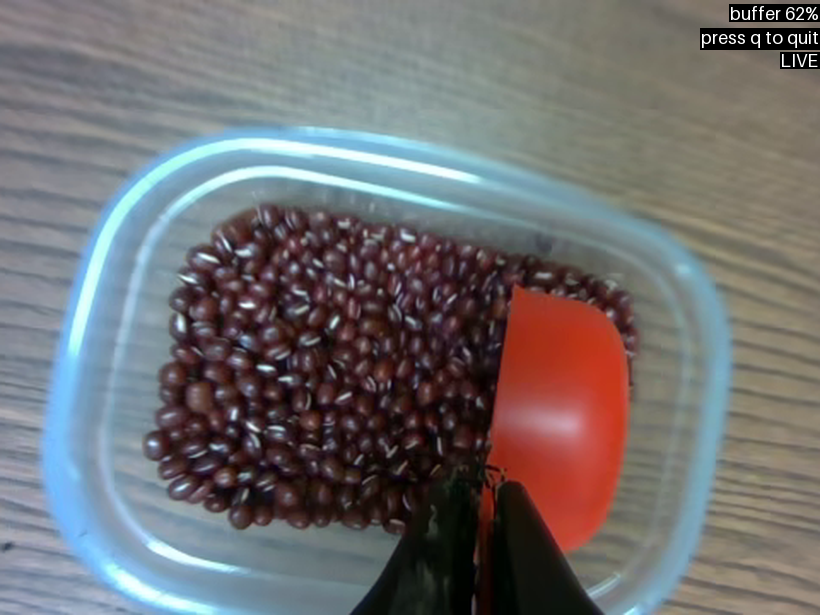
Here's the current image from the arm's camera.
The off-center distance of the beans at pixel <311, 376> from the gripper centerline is 52 millimetres to the left.
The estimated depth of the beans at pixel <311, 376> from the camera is 159 millimetres.
